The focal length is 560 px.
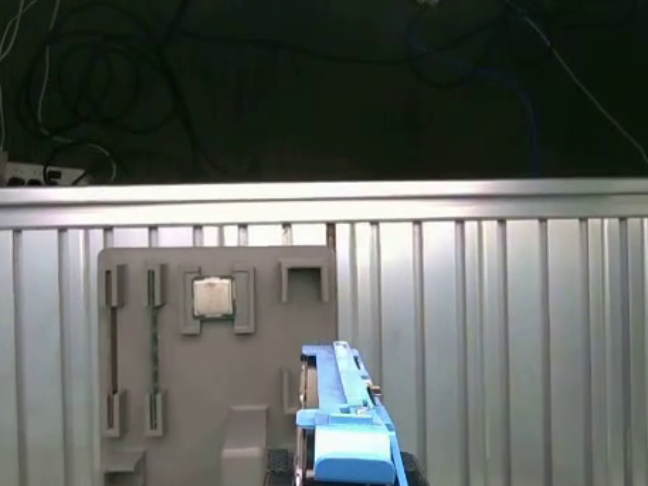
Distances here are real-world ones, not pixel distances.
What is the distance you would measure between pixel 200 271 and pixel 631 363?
41.4 centimetres

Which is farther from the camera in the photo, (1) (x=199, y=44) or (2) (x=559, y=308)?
(1) (x=199, y=44)

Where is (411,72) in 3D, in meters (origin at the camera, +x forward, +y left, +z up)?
(1.368, -0.212, 0.411)

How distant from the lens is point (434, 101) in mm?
1373

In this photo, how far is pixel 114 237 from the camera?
0.495m

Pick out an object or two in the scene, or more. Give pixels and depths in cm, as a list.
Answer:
- grey fixture plate (213, 374): 48.9 cm
- square chip (216, 296): 48.1 cm
- counter (542, 363): 52.7 cm

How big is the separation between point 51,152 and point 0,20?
13.17 inches

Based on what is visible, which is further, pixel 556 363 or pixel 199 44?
pixel 199 44

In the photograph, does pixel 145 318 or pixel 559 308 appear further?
pixel 559 308

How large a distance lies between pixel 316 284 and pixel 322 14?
3.384 ft

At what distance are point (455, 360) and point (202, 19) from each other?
3.659ft

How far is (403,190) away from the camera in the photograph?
0.518 meters

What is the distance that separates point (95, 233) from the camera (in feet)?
1.623

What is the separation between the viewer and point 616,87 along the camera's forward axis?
140.7 cm

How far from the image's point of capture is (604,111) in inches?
55.33

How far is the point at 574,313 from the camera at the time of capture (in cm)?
53.0

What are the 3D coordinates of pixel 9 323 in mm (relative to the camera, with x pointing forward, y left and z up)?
(487, 279, -72)

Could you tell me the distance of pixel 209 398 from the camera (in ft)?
1.605
